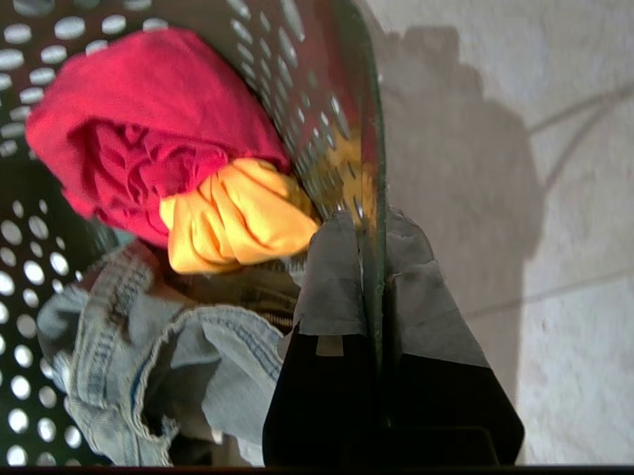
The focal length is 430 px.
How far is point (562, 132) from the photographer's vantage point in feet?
1.34

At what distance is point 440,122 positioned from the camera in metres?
0.42

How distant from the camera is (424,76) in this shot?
41.1cm

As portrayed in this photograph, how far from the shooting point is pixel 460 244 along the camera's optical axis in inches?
17.08

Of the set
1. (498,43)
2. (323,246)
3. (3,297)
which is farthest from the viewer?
(498,43)

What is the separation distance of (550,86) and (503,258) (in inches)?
6.88

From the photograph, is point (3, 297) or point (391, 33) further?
point (391, 33)

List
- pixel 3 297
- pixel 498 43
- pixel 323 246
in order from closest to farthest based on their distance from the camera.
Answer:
pixel 323 246 → pixel 3 297 → pixel 498 43

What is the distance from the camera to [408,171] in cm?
42.7

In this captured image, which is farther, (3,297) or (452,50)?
(452,50)

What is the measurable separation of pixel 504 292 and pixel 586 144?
0.554 ft

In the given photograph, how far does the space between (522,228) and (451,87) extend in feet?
0.53

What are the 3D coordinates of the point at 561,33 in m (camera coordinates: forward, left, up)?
(0.394, -0.233, 0.195)

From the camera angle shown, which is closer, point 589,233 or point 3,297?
point 3,297

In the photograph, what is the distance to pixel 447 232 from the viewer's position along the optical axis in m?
0.43

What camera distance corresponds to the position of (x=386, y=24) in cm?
41.2

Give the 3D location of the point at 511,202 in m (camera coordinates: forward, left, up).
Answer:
(0.424, -0.197, 0.035)

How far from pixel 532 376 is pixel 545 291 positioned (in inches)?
3.64

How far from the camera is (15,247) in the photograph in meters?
0.27

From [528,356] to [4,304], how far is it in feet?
1.51

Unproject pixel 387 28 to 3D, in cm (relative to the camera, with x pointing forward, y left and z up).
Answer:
(41.1, -6.9, 20.4)

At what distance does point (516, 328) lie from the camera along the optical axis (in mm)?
439

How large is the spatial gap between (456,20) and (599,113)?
0.550 feet
